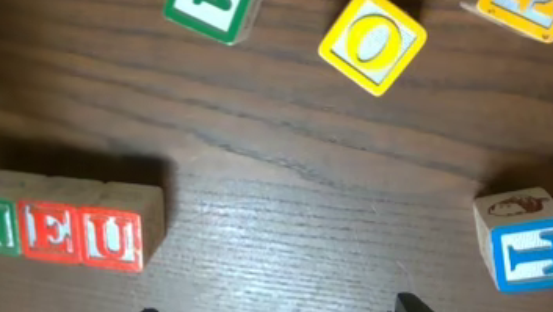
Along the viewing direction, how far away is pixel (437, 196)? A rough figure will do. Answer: 23 cm
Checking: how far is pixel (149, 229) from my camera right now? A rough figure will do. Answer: 23 cm
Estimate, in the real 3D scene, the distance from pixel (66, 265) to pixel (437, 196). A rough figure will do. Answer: 20 cm
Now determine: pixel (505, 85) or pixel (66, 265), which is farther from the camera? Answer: pixel (66, 265)
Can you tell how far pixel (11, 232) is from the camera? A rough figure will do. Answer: 23 cm
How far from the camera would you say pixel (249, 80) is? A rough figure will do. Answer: 23 cm
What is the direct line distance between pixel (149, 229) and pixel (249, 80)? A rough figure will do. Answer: 8 cm
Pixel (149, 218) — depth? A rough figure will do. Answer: 23 cm
